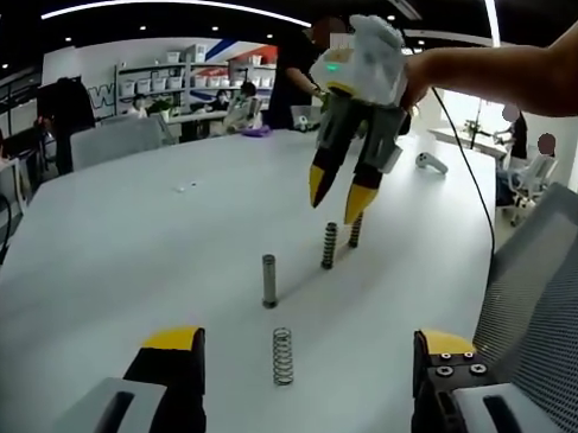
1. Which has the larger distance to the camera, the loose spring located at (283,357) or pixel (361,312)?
Pixel (361,312)
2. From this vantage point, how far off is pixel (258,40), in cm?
525.4 cm
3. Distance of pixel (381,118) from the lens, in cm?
21.6 cm
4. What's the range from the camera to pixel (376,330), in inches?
8.4 in
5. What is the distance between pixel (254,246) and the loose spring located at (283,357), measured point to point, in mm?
183 mm
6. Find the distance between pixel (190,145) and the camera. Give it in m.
1.066 m
